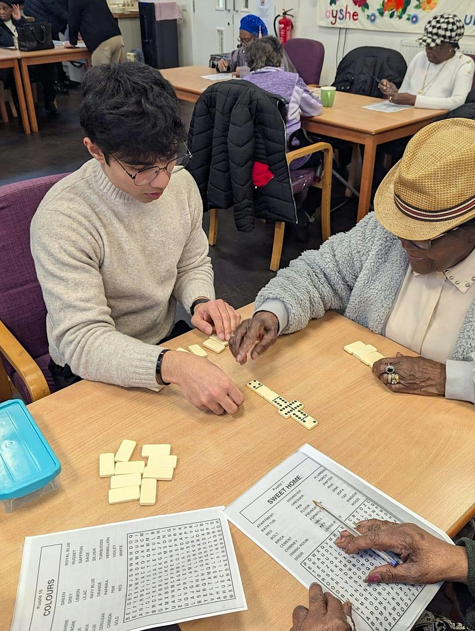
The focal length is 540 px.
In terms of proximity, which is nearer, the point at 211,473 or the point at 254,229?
the point at 211,473

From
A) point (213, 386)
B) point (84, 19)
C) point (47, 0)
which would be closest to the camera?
point (213, 386)

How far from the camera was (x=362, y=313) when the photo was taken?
154 cm

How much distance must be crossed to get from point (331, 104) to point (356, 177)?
0.83 meters

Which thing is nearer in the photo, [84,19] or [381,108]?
[381,108]

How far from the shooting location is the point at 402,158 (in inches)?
49.2

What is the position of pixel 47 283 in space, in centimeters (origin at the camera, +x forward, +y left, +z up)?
(131, 45, 8)

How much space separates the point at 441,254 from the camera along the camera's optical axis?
1.25 metres

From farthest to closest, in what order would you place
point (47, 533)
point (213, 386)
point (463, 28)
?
point (463, 28)
point (213, 386)
point (47, 533)

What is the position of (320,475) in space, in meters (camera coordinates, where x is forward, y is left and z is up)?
(1.06, -0.16, -0.31)

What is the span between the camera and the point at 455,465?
1.07 meters

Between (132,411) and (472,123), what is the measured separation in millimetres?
996

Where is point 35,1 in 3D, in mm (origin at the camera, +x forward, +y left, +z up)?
(7030, 2662, 4128)

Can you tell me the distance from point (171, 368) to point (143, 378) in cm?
7

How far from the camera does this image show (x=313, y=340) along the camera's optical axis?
1.45 m

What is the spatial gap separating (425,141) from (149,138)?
24.6 inches

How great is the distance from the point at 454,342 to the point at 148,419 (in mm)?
793

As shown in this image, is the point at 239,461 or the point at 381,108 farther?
the point at 381,108

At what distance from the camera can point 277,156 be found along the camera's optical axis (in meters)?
3.08

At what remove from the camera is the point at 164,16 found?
7634mm

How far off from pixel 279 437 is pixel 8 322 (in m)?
0.94

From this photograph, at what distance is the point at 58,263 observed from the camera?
1.30 metres

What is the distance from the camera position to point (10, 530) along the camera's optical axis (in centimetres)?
95
